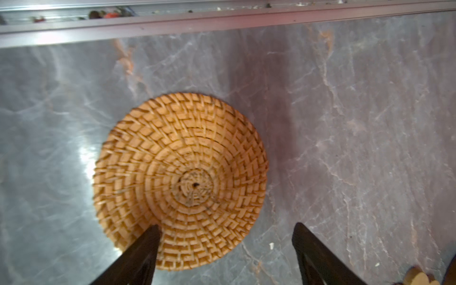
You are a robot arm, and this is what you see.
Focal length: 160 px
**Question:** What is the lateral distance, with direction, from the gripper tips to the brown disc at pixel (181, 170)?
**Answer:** Left: 0.027 m.

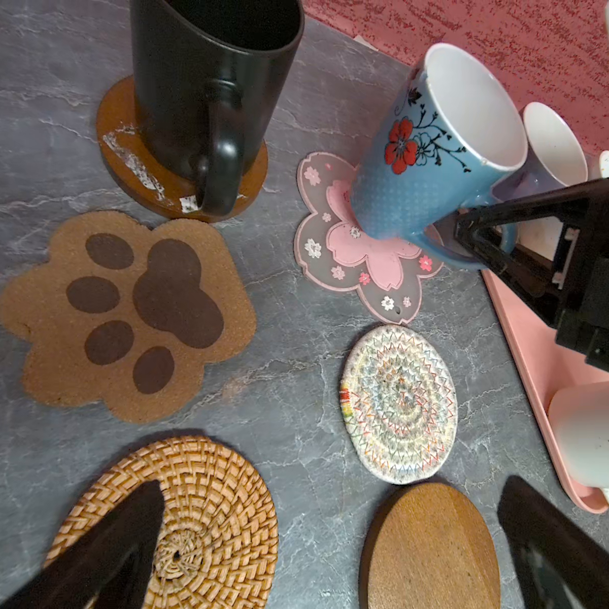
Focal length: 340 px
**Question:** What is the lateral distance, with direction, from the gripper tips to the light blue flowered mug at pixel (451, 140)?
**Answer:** Right: 0.064 m.

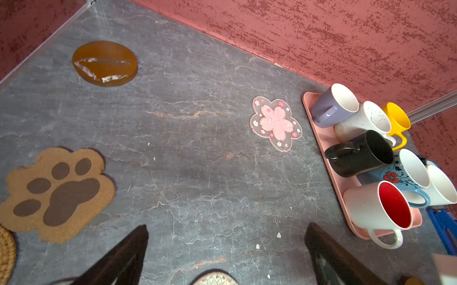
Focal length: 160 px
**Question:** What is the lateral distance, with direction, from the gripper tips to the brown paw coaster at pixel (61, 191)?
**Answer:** Left: 0.230 m.

